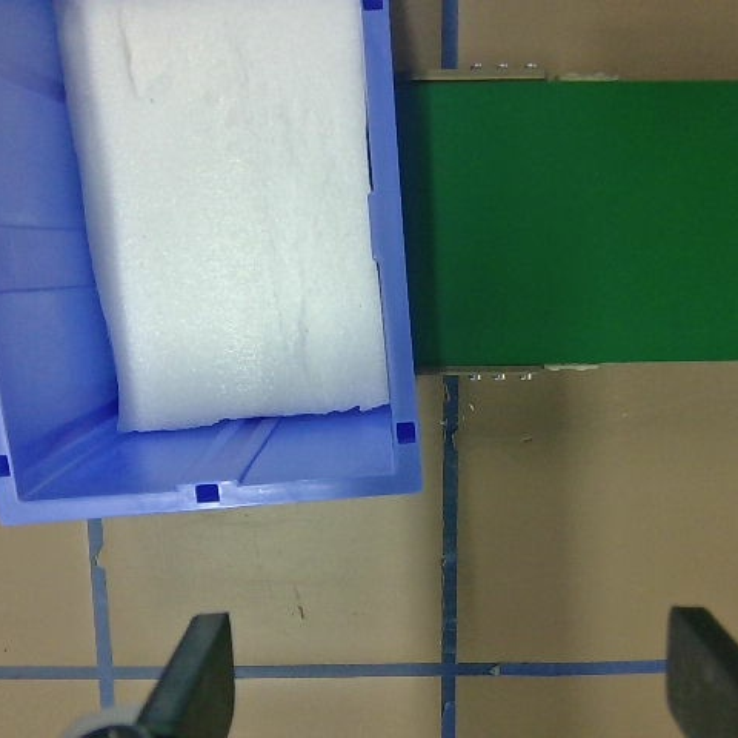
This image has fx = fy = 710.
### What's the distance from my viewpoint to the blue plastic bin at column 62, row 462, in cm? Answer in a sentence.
The z-distance from the camera to the blue plastic bin is 36.9 centimeters.

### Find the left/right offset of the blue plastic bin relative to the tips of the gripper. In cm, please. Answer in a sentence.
Centering the tool tip on the blue plastic bin calls for a sideways translation of 18.3 centimeters to the left.

